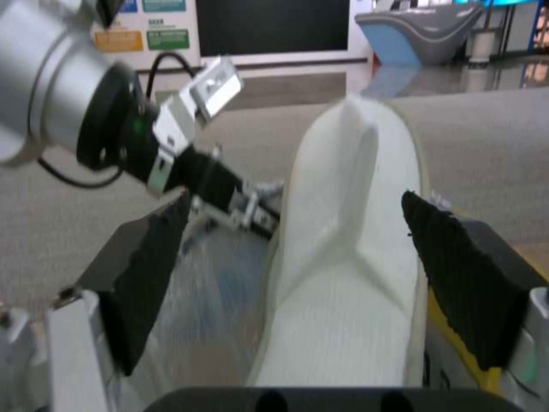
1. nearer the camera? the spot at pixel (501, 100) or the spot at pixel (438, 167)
spot at pixel (438, 167)
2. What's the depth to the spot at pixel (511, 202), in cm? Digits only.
102
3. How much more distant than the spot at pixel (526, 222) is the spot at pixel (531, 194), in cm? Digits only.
15
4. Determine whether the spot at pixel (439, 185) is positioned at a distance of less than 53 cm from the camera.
Nope
